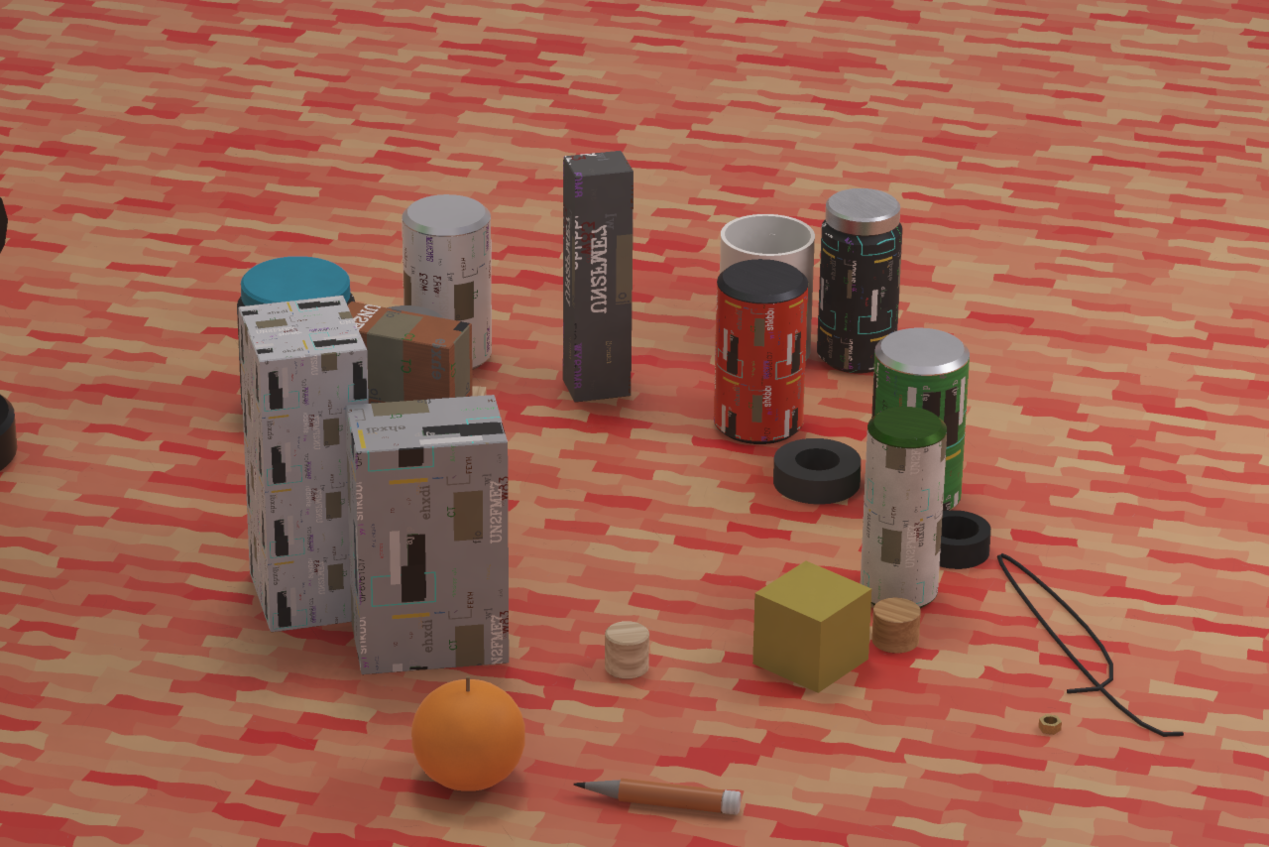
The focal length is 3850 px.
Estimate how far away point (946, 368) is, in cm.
266.4
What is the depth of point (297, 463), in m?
2.523
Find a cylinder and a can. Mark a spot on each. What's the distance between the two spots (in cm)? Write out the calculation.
Cylinder: at (627, 650), depth ~ 252.2 cm
Can: at (760, 351), depth ~ 277.1 cm
Gap across the image ~ 22.2 cm
Depth gap = 277.1 - 252.2 = 24.9 cm
Distance = sqrt(gap across the image**2 + depth gap**2) = sqrt(22.2**2 + 24.9**2) = 33.4 cm
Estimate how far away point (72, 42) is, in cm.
344.2
